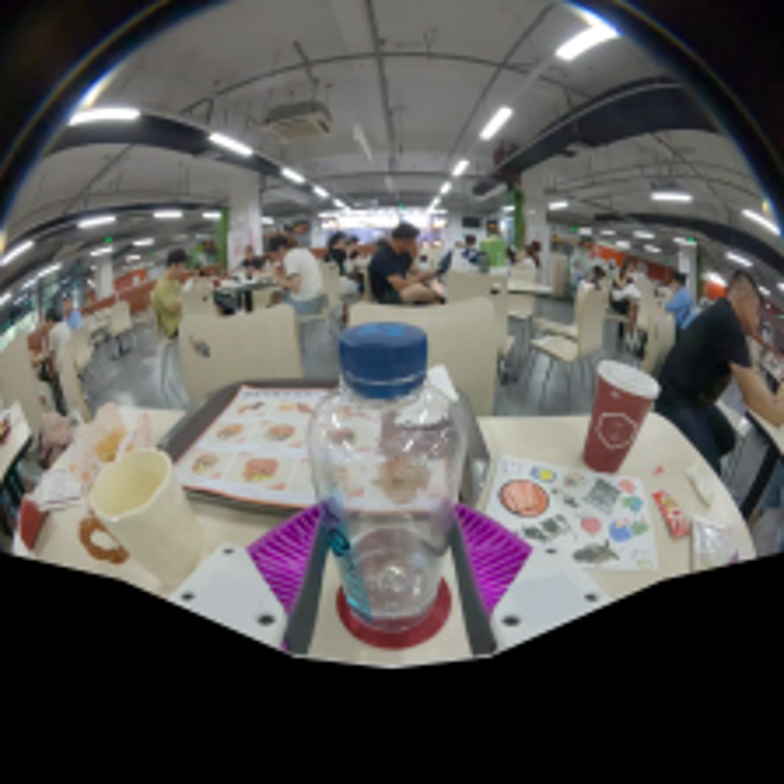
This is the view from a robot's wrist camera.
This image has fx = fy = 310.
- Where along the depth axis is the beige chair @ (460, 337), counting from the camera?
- roughly 65.7 cm
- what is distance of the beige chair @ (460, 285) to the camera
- roughly 149.6 cm
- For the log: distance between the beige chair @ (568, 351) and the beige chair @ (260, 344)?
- roughly 174.0 cm
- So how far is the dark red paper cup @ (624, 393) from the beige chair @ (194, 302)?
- roughly 225.8 cm
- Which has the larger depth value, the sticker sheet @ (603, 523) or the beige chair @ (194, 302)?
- the beige chair
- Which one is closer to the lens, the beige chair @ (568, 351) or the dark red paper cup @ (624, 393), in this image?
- the dark red paper cup
